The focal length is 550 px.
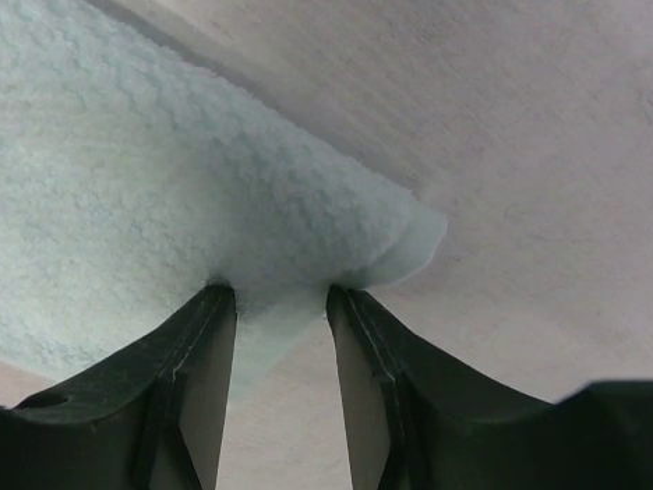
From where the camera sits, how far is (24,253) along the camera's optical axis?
5.42 inches

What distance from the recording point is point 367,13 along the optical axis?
100 mm

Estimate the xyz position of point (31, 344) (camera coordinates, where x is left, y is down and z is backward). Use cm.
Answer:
(9.2, 3.1, -16.5)

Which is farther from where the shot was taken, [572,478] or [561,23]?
[561,23]

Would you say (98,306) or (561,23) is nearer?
(561,23)

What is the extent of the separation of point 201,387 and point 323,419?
11.4cm

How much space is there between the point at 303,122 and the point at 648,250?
3.91 inches

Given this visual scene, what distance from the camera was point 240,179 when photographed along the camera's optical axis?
125mm

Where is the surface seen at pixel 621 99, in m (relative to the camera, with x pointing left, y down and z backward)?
(-0.061, -0.030, -0.116)

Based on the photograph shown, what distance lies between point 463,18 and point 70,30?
0.240 ft

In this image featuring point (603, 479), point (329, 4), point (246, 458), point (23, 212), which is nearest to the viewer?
point (603, 479)

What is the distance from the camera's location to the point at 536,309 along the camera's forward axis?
16.6 centimetres

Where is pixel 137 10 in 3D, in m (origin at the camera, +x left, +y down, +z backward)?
(0.034, -0.043, -0.096)

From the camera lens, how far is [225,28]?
0.327 ft

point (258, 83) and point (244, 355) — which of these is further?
point (244, 355)

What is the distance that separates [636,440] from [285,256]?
0.114 m

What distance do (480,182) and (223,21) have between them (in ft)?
0.224

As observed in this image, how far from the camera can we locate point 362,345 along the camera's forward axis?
10.3cm

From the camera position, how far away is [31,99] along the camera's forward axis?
0.348 feet

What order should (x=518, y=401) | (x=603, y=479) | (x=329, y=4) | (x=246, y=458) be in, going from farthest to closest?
1. (x=246, y=458)
2. (x=329, y=4)
3. (x=518, y=401)
4. (x=603, y=479)

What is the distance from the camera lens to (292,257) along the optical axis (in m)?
0.143

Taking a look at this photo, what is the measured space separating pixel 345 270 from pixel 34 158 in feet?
0.264

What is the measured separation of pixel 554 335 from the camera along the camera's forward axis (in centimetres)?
17.5
